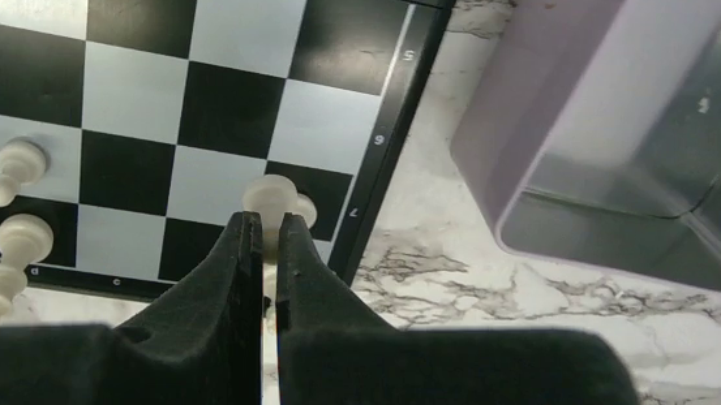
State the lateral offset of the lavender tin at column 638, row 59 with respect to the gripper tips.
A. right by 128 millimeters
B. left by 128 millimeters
A. right by 128 millimeters
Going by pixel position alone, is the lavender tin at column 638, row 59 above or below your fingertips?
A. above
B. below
A. above
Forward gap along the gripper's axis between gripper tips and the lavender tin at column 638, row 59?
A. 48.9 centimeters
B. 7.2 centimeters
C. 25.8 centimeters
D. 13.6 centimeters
B. 7.2 centimeters
